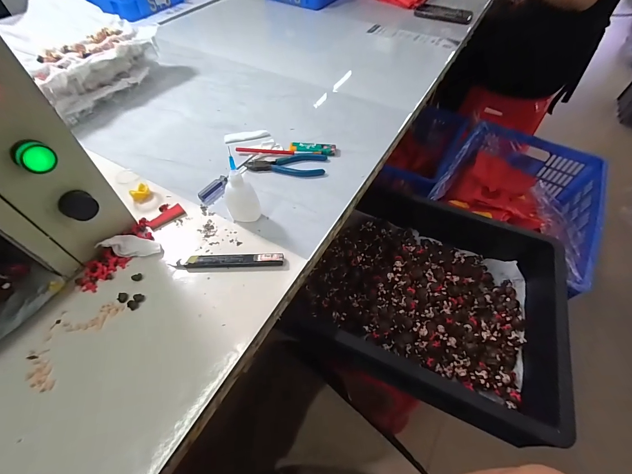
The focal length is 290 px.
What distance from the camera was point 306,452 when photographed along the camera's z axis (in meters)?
0.42

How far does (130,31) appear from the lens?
0.59 metres

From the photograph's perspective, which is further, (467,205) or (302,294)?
(467,205)

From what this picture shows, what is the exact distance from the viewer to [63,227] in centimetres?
32.3

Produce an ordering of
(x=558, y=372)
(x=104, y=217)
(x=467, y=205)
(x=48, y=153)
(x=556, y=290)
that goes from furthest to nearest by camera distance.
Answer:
(x=467, y=205) → (x=556, y=290) → (x=558, y=372) → (x=104, y=217) → (x=48, y=153)

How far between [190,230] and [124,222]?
0.08 metres

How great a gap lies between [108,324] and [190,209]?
175 millimetres

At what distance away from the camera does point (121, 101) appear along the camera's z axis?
0.57 meters

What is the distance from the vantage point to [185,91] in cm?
61.4

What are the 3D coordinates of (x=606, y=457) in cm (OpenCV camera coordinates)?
(92.1, 69.6, 91.9)

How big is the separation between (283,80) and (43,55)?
43.8cm

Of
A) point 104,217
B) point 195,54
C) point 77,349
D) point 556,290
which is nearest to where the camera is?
point 77,349

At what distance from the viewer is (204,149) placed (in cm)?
50.2

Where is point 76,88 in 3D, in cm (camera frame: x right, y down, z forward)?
(-43.2, -26.8, 52.3)

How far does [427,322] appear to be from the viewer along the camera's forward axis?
1.933ft

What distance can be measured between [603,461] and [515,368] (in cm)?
77.9

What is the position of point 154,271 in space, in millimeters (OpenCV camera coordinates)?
(-199, 42, 358)

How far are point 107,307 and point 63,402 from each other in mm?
94

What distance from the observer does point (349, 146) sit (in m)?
0.51

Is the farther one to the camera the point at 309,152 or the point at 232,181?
the point at 309,152

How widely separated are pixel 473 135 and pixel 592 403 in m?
1.03

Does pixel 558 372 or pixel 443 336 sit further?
pixel 443 336

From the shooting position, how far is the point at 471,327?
22.82 inches
